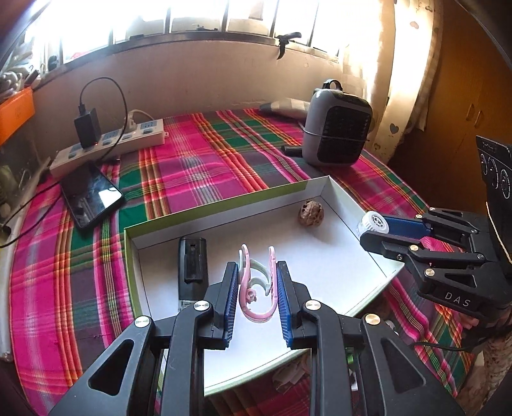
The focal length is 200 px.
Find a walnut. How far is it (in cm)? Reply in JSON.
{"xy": [312, 211], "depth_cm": 20.3}
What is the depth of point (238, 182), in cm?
25.8
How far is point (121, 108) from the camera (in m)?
0.338
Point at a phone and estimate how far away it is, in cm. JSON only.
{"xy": [91, 197], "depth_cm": 19.5}
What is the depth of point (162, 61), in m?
0.309
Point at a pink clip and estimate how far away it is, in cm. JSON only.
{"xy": [248, 295], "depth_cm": 10.5}
